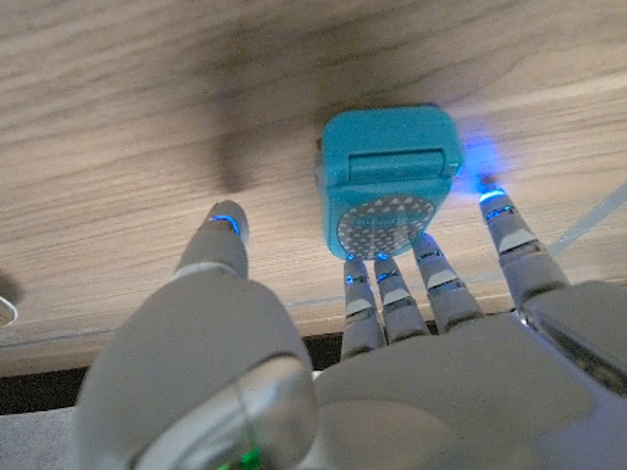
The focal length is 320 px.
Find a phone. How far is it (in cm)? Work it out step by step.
Pixel: (388, 170)
Endpoints: (320, 187), (456, 177)
Apparent size = sqrt((456 - 320)**2 + (187 - 177)**2) = 136 px
Actual size ~ 5.1 cm
Depth = focal length * actual size / apparent size = 320 * 5.1 / 136 = 12.0 cm
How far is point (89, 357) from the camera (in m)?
0.559
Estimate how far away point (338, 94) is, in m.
0.115
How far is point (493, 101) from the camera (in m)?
0.125
